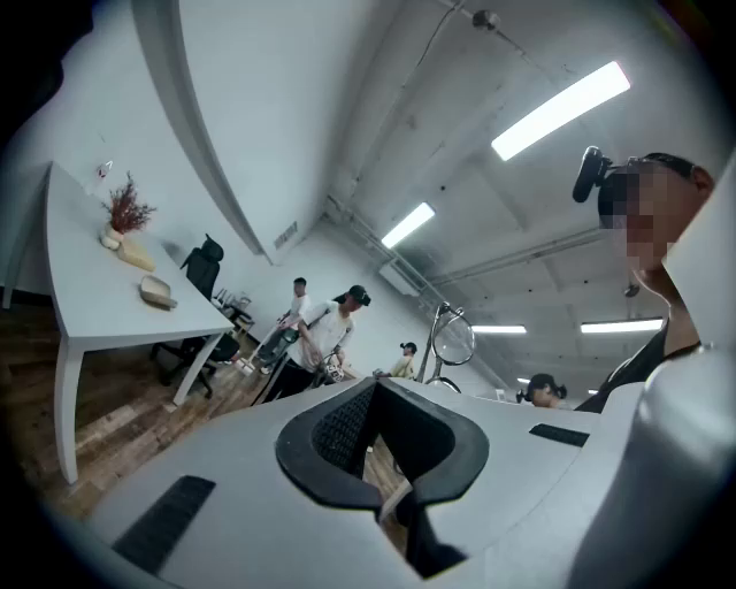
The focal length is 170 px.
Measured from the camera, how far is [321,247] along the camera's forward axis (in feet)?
11.38

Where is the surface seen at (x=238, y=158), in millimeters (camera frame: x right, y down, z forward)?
(-1004, -1008, 915)

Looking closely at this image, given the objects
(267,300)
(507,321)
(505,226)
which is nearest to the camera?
(505,226)

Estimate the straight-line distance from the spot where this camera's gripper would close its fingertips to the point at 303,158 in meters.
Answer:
2.25

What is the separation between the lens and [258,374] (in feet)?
6.62

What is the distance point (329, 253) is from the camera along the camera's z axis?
3520mm

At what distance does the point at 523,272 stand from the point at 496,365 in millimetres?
3552

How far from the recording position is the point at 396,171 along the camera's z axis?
6.929ft

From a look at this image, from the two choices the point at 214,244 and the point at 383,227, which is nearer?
the point at 214,244

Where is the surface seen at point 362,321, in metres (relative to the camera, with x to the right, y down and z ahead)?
(-0.217, 0.606, 3.639)

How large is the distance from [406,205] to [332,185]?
131.2 centimetres

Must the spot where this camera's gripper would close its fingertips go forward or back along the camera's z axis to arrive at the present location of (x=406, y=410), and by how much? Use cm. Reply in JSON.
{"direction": "back", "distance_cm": 3.2}

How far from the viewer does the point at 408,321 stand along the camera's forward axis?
4052mm

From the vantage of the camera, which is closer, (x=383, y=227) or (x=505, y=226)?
(x=505, y=226)

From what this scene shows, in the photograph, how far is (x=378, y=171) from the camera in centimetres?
223.7

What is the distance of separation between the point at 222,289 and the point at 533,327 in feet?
19.00

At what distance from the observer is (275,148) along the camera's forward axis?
1.15 metres

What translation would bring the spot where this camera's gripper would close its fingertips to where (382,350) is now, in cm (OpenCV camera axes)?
(19.5, 121.3, 361.8)

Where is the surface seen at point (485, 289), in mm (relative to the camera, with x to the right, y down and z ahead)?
(2207, -69, 3082)

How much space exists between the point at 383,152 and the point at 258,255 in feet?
7.99

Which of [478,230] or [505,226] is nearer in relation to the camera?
[505,226]

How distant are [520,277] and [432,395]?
3.31 meters

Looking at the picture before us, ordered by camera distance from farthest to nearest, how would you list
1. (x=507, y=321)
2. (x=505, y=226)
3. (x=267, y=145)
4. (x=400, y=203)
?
(x=507, y=321)
(x=400, y=203)
(x=505, y=226)
(x=267, y=145)

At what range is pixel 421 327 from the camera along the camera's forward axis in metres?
4.15

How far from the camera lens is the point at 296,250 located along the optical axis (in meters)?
3.27

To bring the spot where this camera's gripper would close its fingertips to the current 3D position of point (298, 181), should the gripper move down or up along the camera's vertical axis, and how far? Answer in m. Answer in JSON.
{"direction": "up", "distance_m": 1.426}

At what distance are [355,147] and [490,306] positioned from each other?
12.515 feet
